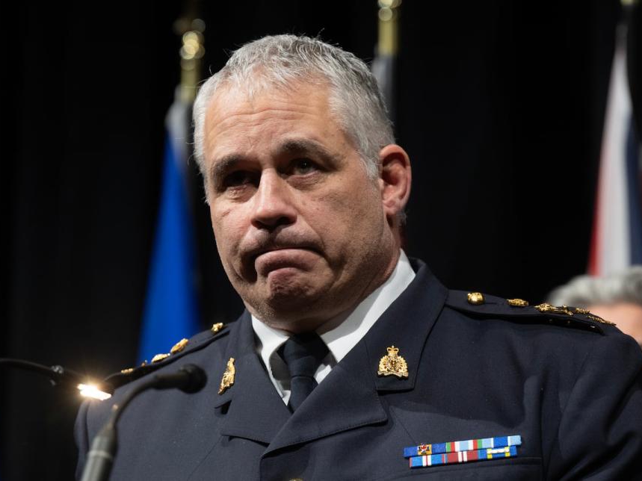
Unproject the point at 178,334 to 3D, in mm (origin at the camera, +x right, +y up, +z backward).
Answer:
(-621, -408, -7739)

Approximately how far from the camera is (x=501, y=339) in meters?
3.45

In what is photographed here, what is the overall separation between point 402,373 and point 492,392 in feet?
0.68

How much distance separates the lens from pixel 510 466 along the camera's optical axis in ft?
9.66

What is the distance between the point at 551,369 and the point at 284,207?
58 centimetres

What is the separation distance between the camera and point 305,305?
344 cm

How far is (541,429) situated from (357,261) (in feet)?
1.96

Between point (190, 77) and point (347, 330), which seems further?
point (190, 77)

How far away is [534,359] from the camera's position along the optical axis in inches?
129

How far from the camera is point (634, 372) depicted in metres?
3.11

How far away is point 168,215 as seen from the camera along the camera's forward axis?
7.91 meters

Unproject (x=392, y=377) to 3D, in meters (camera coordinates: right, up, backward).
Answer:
(0.13, -0.26, -3.35)

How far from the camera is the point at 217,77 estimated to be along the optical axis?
3864mm

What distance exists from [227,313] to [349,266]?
4.07 meters

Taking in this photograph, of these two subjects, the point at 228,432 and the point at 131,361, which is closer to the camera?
the point at 228,432

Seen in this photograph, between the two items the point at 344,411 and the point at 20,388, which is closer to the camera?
the point at 344,411

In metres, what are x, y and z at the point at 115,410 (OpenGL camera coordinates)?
(-0.27, -0.23, -2.36)

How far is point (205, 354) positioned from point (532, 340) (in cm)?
94

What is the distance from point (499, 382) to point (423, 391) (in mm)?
146

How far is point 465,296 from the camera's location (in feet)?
12.4

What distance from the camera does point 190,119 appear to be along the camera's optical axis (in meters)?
7.88
